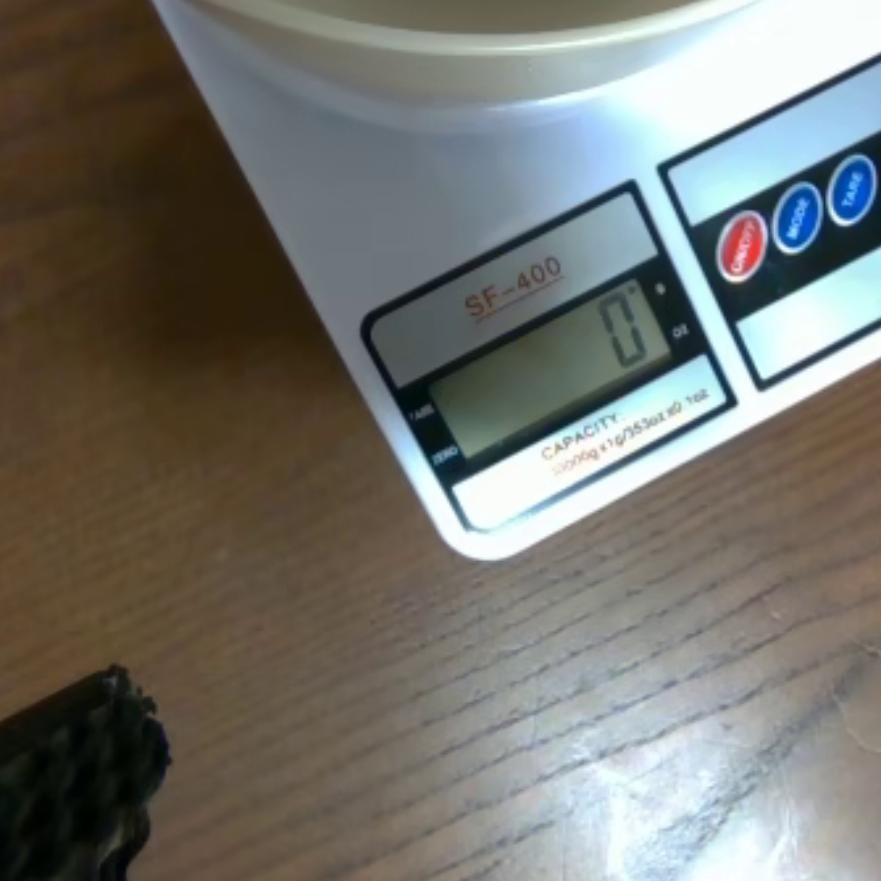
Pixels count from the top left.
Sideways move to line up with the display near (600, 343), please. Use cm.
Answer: Around 1.3 cm to the right.
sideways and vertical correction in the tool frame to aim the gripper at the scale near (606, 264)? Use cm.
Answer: It's 1.4 cm to the right and 2.2 cm up in the gripper's frame.
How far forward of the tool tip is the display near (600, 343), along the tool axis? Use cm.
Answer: 11.0 cm in the pointing direction.
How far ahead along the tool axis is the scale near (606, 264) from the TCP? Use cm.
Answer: It's 11.5 cm.
